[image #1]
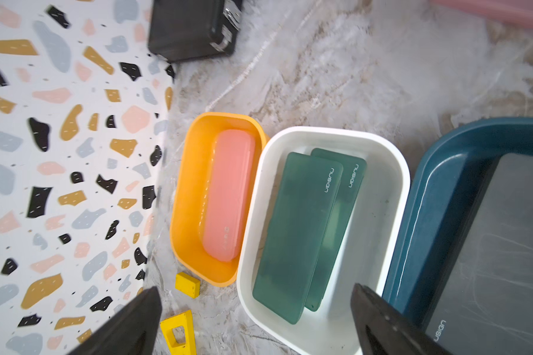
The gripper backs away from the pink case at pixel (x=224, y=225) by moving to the right.
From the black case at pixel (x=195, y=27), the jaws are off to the right as seen in the photo.
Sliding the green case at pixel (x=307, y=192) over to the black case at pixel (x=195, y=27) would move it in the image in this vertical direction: up.
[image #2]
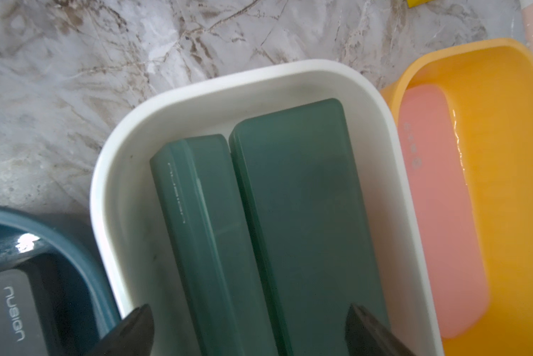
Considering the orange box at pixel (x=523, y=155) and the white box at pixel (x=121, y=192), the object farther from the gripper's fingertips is the orange box.
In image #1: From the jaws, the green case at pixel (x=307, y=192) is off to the right as seen in the photo.
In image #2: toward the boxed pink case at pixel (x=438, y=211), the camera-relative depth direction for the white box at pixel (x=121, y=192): farther
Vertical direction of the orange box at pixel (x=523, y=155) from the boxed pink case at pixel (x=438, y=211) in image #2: up
